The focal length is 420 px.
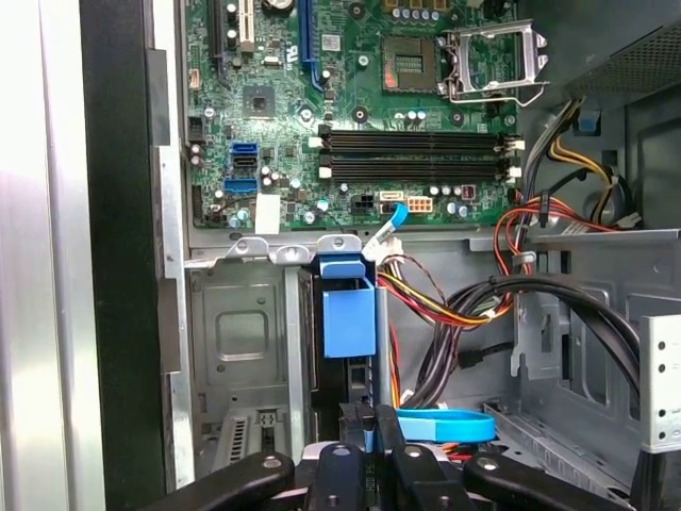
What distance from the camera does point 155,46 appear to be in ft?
0.460

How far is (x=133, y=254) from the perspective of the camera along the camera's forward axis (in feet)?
0.444

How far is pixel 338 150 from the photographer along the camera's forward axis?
0.978ft

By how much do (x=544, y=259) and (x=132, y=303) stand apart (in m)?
0.304

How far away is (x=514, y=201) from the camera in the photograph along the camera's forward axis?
327 millimetres

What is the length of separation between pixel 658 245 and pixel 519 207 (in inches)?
4.07

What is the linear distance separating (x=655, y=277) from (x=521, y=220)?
114 mm

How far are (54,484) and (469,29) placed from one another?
0.447 metres

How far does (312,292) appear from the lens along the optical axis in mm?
165

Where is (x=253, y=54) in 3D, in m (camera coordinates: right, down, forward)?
(-0.061, -0.145, 0.294)

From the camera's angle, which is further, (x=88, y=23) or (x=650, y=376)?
(x=650, y=376)

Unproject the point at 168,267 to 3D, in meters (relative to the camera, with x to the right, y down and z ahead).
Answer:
(-0.059, 0.002, 0.143)

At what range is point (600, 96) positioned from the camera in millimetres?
319

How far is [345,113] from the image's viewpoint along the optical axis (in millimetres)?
306

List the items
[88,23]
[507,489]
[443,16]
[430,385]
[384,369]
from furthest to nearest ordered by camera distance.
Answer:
[443,16] → [430,385] → [384,369] → [88,23] → [507,489]

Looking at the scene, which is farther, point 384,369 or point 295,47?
point 295,47

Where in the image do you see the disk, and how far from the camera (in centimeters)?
(348,320), 16.4 centimeters

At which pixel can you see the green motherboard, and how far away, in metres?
[320, 96], 0.303 metres

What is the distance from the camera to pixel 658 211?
0.332 meters
